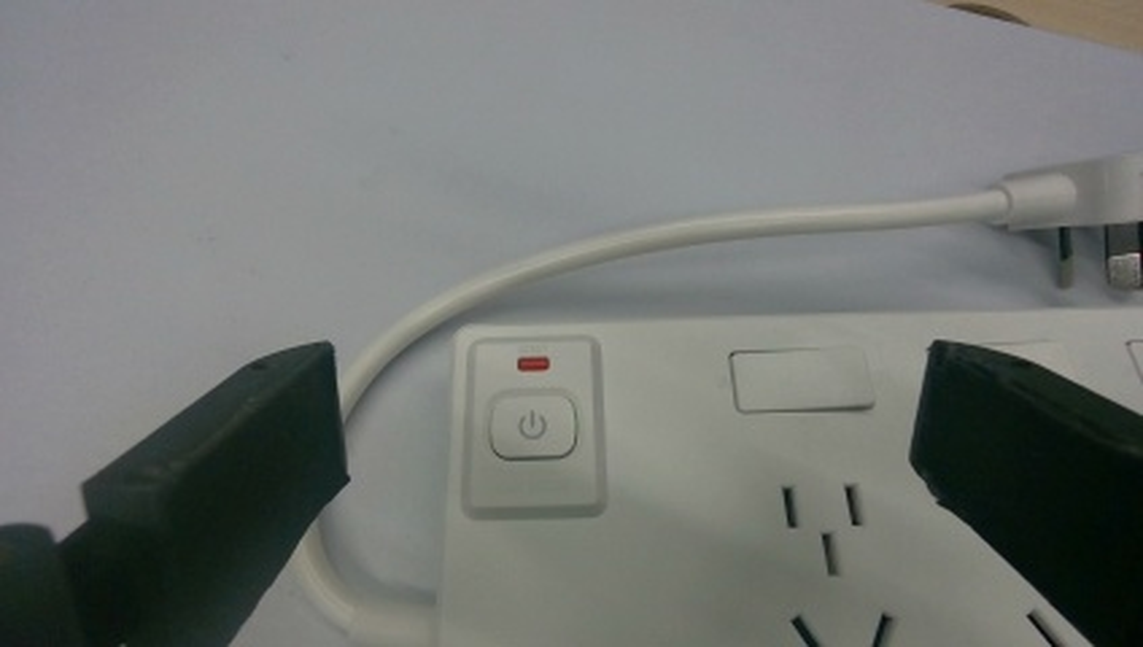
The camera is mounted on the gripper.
Side to side, the width of the power button is about 0.018m.
The distance separating the power button seen at x=535, y=416 and the power strip seen at x=691, y=505 is roughly 0.036m.
In camera coordinates, the power strip has a depth of 0.117m.
